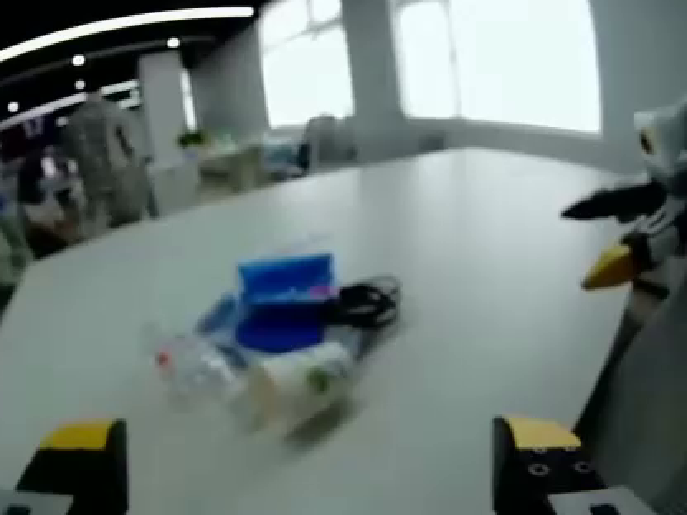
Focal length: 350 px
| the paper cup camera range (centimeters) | 27.0 |
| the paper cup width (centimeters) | 5.8 |
